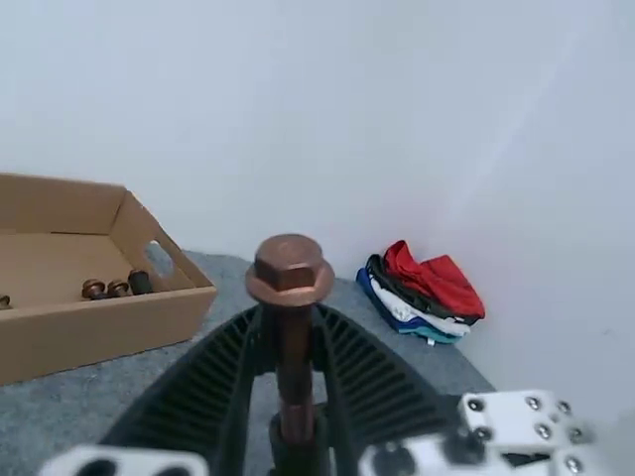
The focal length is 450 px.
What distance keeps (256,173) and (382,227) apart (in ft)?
0.89

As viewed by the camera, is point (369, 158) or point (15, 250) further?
point (369, 158)

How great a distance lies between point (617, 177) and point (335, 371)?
677 millimetres

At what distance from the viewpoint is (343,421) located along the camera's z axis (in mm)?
84

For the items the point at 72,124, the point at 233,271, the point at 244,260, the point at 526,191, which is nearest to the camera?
the point at 72,124

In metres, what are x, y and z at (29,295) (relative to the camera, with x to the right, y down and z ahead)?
(-0.250, 0.050, 0.391)

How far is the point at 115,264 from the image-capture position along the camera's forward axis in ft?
1.61

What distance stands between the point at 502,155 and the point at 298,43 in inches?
16.88

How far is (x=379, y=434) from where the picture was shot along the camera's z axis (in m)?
0.08

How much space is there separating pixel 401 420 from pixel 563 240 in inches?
26.96

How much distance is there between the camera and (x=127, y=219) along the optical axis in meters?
0.51

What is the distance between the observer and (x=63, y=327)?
1.040ft

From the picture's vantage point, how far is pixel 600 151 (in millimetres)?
646

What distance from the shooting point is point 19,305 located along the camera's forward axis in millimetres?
376

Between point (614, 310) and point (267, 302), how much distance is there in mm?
649

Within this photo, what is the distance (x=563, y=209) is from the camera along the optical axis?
676mm

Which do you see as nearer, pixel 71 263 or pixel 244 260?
pixel 71 263

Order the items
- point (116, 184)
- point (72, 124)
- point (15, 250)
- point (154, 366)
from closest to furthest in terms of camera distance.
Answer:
1. point (154, 366)
2. point (15, 250)
3. point (72, 124)
4. point (116, 184)

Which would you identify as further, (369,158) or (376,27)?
(369,158)

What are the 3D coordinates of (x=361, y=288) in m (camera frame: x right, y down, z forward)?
(0.081, 0.089, 0.795)

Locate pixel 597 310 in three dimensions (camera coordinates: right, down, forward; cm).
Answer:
(38.7, 10.0, 61.8)

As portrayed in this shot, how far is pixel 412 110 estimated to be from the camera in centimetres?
65.9
